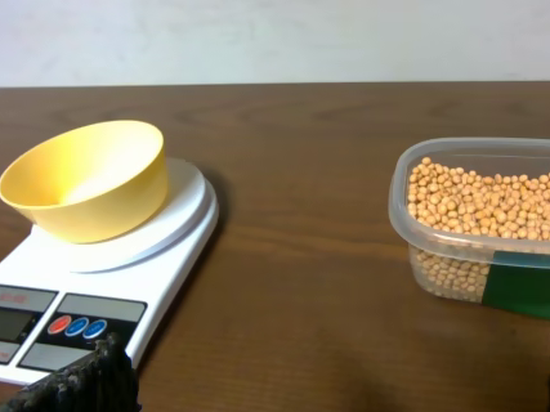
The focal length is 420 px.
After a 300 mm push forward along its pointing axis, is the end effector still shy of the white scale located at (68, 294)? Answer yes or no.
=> no
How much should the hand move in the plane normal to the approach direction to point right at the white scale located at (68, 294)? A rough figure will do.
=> left by 19 cm, then down by 9 cm
